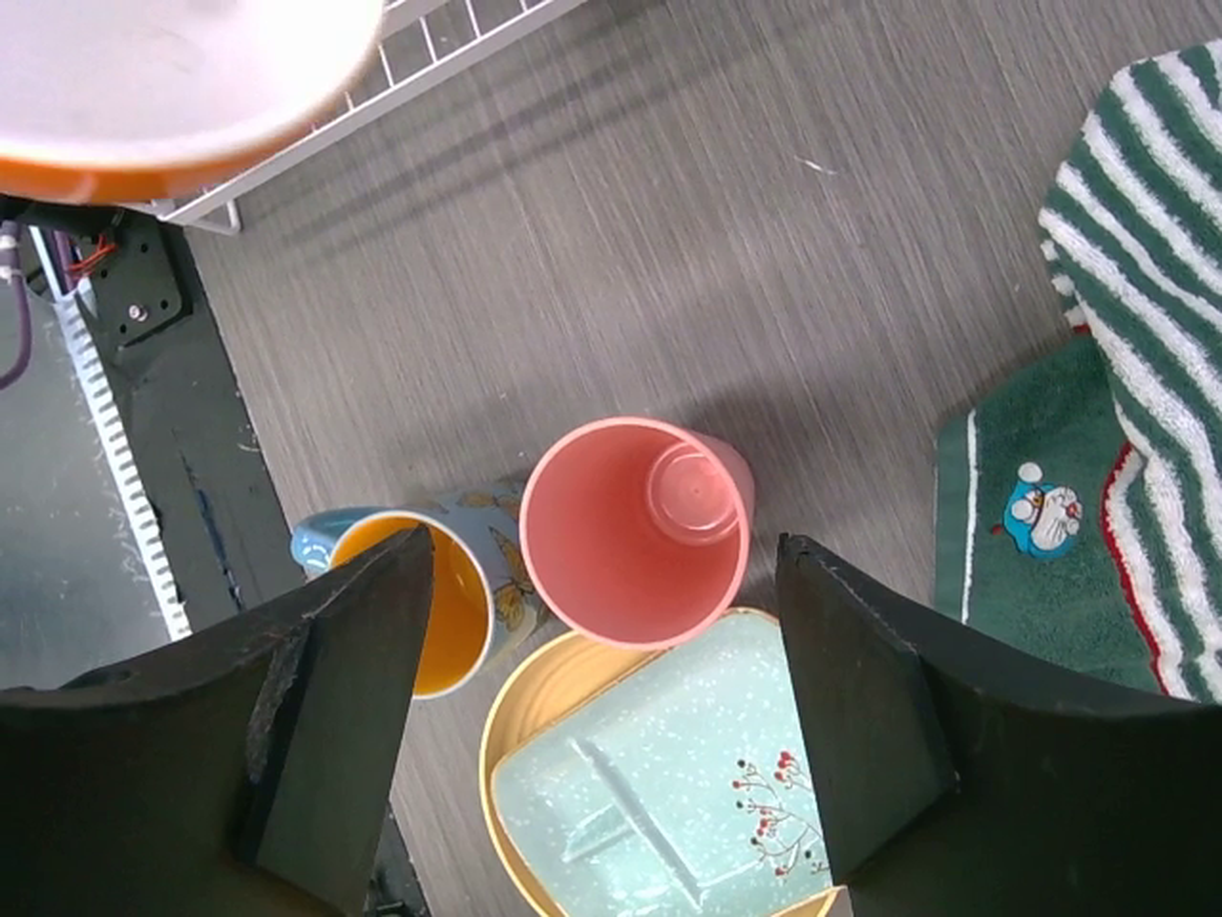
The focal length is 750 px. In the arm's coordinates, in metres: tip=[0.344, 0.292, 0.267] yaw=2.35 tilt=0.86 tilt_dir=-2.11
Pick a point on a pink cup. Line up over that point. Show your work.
Pink cup: at (592, 516)
Going straight down, the gripper lands at: (739, 470)
Gap right in the image ≈ -0.059 m
Gap up in the image ≈ -0.019 m
Image right, in the arm's axes = (cos(yaw), sin(yaw)) = (cos(2.35), sin(2.35)) = (-0.703, 0.711)
Image up, in the arm's axes = (-sin(yaw), cos(yaw)) = (-0.711, -0.703)
Move = gap right × image right + gap up × image up = -0.059 × (-0.703, 0.711) + (-0.019) × (-0.711, -0.703) = (0.055, -0.029) m
Target = tip + move = (0.344, 0.292) + (0.055, -0.029) = (0.399, 0.263) m
Distance to move = √(0.055² + (-0.029)²) = 0.062 m
Already lined up (within 0.02 m)? 0.062 ≥ 0.02, so no
